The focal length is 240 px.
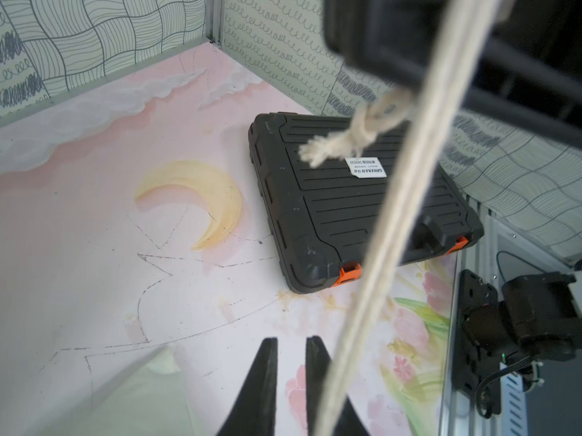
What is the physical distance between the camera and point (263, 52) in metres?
0.615

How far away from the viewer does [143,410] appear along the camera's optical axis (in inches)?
9.83

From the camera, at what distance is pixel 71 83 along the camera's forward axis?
0.419 metres

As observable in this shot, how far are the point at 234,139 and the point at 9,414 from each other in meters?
0.412

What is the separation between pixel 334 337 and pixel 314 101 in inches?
20.81

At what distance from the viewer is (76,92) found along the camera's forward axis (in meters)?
0.422

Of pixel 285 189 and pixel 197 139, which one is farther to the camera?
pixel 197 139

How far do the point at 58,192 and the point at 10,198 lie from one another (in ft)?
0.154

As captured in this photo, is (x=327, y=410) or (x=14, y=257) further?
(x=14, y=257)

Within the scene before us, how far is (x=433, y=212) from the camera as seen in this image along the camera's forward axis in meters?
0.406

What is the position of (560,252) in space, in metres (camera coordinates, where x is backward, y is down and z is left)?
(-0.579, 0.077, -0.640)

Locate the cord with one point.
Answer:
(381, 263)

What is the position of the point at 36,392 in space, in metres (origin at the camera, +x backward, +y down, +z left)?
(-0.234, 0.153, 0.239)

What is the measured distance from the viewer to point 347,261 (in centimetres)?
31.0

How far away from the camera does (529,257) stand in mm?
546

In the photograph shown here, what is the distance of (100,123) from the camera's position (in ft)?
1.280

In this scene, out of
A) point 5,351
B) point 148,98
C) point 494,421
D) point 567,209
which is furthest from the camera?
point 567,209

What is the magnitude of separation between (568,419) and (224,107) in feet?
2.476
